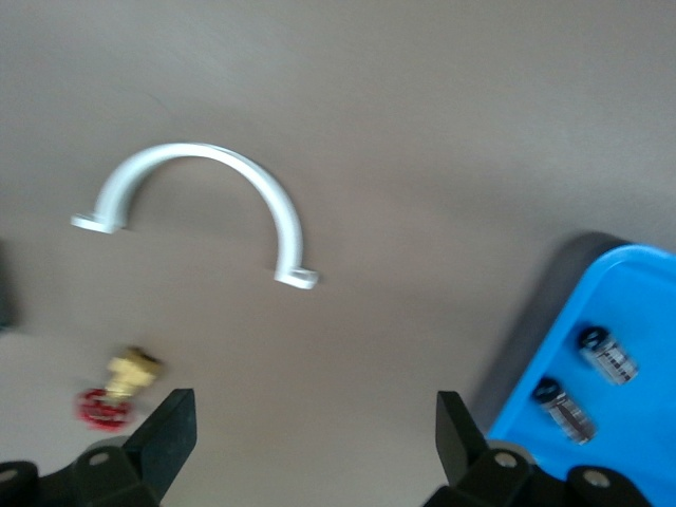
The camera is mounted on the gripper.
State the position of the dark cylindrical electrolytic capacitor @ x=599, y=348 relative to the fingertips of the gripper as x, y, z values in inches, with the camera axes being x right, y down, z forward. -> (9.0, 0.6, 7.1)
